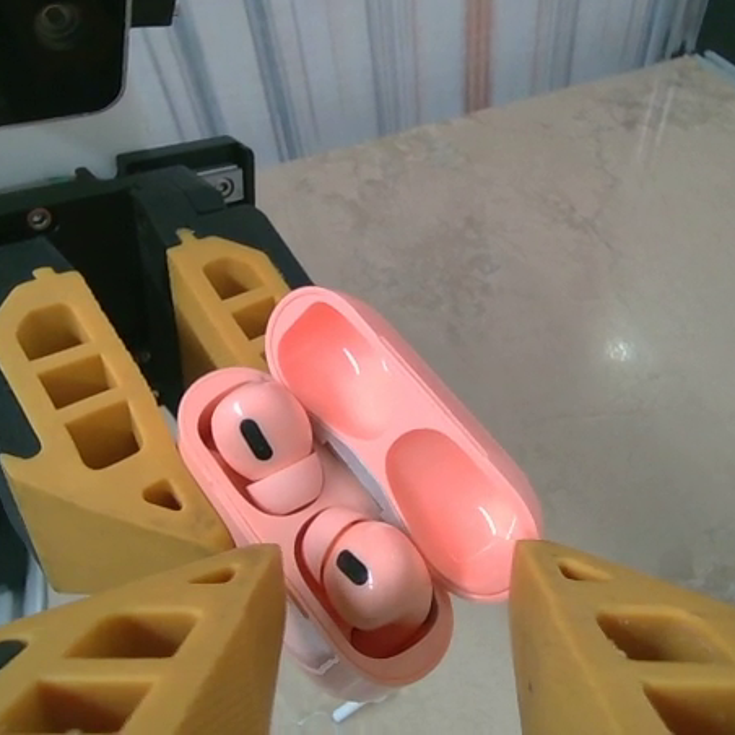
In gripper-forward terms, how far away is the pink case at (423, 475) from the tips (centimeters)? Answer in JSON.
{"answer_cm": 1.5}
